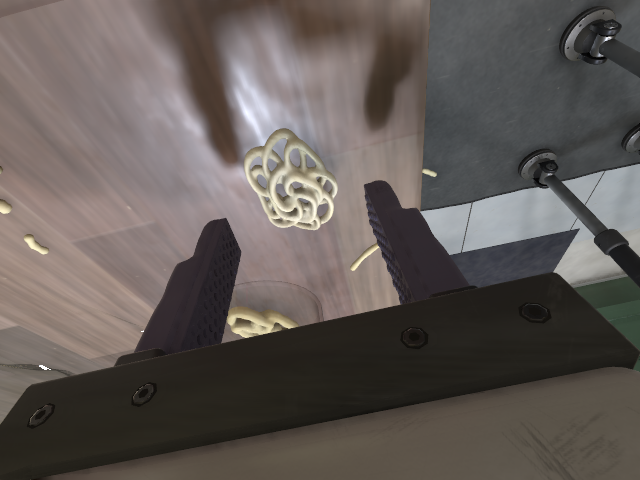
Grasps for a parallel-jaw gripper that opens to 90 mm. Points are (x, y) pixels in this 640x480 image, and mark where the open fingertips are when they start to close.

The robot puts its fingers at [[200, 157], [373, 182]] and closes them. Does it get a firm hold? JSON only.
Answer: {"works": true}

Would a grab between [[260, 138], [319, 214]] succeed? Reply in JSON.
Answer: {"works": false, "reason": "finger_hits_object"}

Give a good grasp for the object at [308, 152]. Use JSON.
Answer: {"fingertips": [[239, 199], [355, 171]]}

